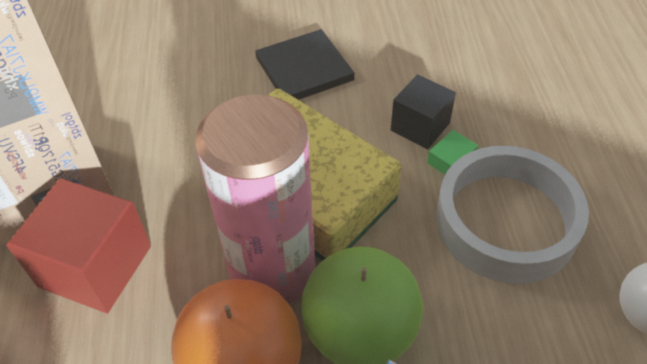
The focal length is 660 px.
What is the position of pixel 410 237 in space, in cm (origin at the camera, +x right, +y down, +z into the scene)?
(5.6, 3.6, 42.7)

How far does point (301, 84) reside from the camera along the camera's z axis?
0.505 metres

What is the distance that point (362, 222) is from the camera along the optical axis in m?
0.414

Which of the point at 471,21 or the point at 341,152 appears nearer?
the point at 341,152

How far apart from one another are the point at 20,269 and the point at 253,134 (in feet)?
0.690

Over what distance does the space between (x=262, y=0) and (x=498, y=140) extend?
24.8 cm

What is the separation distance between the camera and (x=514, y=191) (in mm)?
449

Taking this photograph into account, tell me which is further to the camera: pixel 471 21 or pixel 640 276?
pixel 471 21

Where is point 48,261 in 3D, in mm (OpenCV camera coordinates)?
(-152, 44, 364)

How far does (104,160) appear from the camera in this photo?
472 mm

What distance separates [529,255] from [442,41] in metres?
0.225

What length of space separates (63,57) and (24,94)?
0.656ft

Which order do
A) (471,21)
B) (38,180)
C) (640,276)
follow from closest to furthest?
(640,276) → (38,180) → (471,21)

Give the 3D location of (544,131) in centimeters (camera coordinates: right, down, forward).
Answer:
(16.2, -3.7, 48.2)

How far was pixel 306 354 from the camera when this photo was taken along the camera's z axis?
379 mm

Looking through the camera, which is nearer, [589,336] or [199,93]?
[589,336]

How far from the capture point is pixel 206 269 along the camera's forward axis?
0.415m

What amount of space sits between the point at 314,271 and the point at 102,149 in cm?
20.9

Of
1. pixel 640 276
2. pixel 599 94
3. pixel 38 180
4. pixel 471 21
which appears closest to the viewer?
pixel 640 276

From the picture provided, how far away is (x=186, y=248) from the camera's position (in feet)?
1.394

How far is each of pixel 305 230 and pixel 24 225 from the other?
163mm

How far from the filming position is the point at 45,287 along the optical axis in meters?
0.401

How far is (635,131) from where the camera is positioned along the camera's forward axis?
1.578 ft
